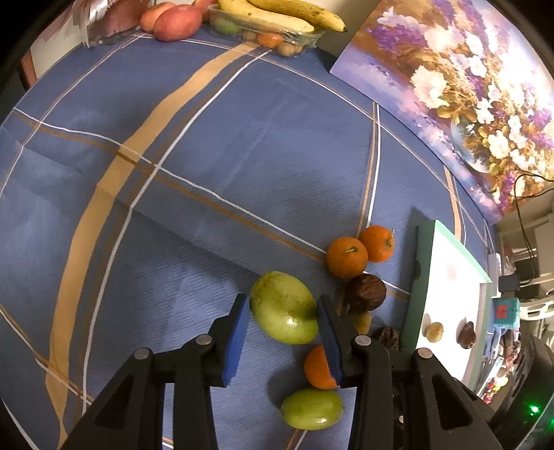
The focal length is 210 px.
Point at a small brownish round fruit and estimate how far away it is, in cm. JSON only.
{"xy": [347, 253], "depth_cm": 15.9}
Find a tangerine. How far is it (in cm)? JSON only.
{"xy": [316, 369], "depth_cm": 13.4}
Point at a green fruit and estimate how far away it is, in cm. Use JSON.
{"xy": [281, 303], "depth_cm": 11.1}
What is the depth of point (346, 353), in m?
0.07
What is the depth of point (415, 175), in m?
0.26
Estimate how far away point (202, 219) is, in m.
0.15
